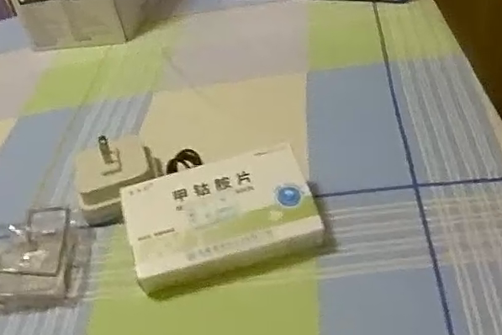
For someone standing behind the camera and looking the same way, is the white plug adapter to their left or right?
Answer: Left.
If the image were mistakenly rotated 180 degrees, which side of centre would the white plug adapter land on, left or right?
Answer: Right.
